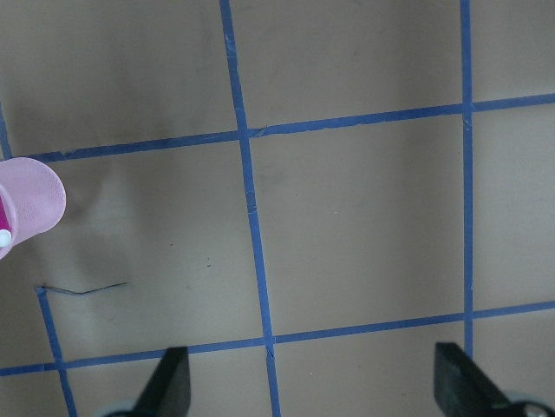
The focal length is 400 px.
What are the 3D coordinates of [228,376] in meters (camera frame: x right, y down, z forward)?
(-0.061, 0.202, 0.485)

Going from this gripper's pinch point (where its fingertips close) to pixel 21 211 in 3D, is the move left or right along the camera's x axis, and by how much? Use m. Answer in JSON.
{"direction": "left", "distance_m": 0.232}

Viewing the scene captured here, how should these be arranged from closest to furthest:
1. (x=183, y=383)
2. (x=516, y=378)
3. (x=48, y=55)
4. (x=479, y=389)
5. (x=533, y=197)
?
(x=479, y=389), (x=183, y=383), (x=48, y=55), (x=533, y=197), (x=516, y=378)

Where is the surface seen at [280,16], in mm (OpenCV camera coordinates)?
(1, -191, 401)

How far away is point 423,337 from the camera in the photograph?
483 mm

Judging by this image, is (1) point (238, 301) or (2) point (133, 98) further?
(1) point (238, 301)

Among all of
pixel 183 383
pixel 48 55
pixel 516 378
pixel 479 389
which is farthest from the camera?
pixel 516 378

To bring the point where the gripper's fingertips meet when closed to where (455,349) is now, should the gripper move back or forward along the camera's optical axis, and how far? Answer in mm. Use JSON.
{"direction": "back", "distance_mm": 23}

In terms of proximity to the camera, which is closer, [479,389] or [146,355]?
[479,389]

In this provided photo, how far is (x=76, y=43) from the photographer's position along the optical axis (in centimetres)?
39.9

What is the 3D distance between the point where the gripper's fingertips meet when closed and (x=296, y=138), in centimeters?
29.8

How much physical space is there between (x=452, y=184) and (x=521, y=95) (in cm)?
11.6

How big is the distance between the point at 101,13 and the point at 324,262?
1.133 feet

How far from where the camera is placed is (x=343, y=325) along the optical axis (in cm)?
47.6

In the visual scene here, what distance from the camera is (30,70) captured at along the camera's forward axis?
0.40m

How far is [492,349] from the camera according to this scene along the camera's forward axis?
490 mm

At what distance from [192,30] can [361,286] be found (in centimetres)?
32.8

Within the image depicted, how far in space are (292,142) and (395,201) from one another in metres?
0.13

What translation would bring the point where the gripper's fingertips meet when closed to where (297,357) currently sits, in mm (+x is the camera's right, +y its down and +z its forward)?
(9, 120, 322)

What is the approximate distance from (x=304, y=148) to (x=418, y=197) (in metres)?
0.14

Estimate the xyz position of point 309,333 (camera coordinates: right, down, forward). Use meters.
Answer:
(0.035, 0.147, 0.476)

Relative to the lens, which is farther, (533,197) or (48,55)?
(533,197)

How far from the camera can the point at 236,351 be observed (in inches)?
18.82

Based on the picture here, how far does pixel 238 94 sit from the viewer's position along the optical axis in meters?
0.41

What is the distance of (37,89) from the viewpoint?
407 millimetres

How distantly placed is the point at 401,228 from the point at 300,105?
17.7 cm

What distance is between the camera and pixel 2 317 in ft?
1.50
